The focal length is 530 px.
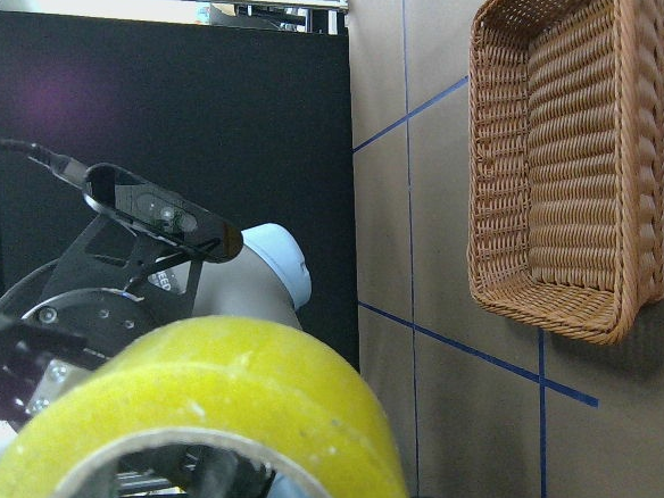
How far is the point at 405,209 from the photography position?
1029 mm

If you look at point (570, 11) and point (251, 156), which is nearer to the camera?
point (570, 11)

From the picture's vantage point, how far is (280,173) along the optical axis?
1.370 meters

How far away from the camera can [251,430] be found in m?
0.107

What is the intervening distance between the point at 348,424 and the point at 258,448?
0.019m

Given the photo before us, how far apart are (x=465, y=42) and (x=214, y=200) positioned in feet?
2.549

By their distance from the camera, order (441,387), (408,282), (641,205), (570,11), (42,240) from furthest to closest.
(42,240) > (408,282) > (441,387) > (570,11) > (641,205)

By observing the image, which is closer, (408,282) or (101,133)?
(408,282)

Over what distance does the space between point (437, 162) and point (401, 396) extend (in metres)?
0.500

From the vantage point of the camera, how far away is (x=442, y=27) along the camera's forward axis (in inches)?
32.98

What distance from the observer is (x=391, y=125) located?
3.582 ft

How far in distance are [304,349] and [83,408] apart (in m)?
0.050

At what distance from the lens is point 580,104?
0.518 m

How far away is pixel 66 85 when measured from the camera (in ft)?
4.100

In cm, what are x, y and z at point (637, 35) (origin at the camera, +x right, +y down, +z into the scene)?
(23.1, -16.1, 39.4)

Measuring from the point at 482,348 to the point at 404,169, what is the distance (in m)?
0.411

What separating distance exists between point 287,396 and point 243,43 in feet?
4.502

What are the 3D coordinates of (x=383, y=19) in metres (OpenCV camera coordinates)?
(0.110, -0.487, 1.112)

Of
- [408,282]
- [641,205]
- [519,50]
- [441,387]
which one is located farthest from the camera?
[408,282]

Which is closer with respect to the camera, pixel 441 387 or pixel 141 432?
pixel 141 432

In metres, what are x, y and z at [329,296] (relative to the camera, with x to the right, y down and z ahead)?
(-0.008, 0.126, 1.405)

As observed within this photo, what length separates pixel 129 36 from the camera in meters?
1.281

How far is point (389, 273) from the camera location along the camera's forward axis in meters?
1.145
